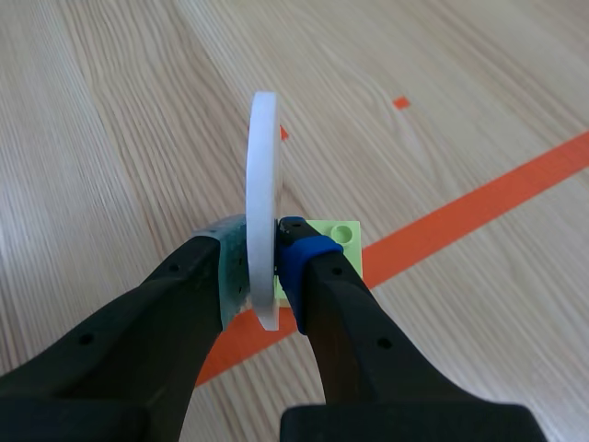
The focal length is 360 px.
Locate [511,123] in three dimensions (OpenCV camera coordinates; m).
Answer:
(0.135, -0.061, 0.229)

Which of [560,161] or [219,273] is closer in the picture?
[219,273]

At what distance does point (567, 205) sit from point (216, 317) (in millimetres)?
206

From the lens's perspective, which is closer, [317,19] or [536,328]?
[536,328]

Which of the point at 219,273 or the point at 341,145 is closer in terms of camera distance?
the point at 219,273

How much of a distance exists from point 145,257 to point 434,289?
145mm

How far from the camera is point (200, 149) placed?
21.0 cm

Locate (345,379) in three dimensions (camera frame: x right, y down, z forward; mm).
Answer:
(9, 31, 69)

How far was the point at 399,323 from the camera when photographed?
0.554ft

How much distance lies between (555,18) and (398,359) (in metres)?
0.339

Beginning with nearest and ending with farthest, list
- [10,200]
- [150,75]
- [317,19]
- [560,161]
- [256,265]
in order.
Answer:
[256,265] < [10,200] < [560,161] < [150,75] < [317,19]

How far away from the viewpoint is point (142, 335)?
2.68 inches

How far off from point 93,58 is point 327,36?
0.163m

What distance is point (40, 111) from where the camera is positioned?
0.721 ft

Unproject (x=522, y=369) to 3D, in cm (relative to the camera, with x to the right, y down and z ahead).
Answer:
(10.1, 6.9, 16.2)

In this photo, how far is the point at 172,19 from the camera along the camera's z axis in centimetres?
26.3

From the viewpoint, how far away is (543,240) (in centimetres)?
19.1

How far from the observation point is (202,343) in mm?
93

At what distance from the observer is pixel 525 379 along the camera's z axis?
16.0 centimetres

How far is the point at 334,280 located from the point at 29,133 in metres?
0.222

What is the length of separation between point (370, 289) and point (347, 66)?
15.6 centimetres

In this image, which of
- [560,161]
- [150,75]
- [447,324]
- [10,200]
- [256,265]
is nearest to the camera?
[256,265]

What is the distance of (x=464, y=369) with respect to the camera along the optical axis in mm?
161
